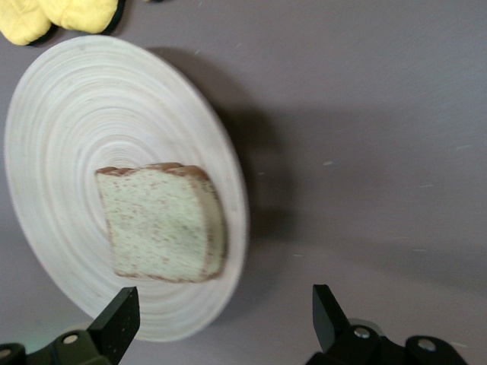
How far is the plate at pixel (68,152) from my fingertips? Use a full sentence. Measured at the fingertips, my distance to the plate at pixel (68,152) is 25 centimetres.
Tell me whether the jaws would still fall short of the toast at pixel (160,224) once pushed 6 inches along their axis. No.
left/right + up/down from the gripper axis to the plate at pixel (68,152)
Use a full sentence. Move the gripper 18 centimetres to the left and 8 centimetres up.
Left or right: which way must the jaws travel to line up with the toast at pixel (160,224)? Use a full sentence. To bring the tool in line with the toast at pixel (160,224), nudge it left.
